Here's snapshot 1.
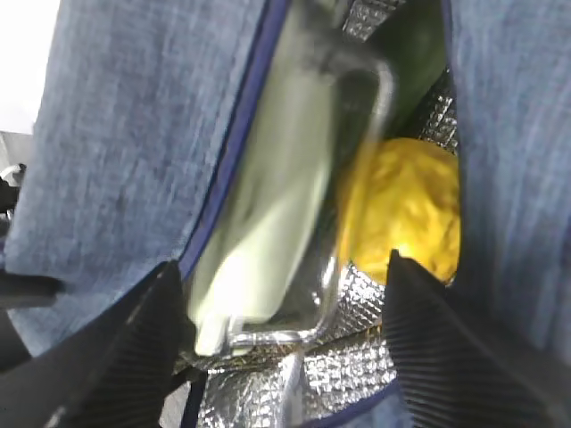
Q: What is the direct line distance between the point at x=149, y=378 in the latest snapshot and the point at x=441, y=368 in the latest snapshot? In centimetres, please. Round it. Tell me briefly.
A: Best guess: 6 cm.
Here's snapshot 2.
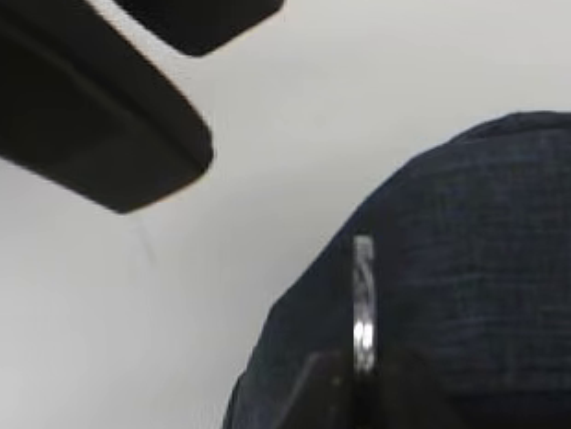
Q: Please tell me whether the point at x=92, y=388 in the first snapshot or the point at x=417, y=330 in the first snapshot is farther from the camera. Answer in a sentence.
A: The more distant is the point at x=417, y=330 in the first snapshot.
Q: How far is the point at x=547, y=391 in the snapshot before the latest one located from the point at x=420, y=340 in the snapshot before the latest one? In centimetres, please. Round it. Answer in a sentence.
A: They're about 3 cm apart.
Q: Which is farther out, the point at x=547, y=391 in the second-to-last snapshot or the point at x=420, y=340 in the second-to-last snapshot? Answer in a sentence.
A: The farther one is the point at x=420, y=340 in the second-to-last snapshot.
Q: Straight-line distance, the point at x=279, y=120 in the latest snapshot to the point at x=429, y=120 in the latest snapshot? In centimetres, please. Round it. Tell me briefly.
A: Looks like 8 cm.
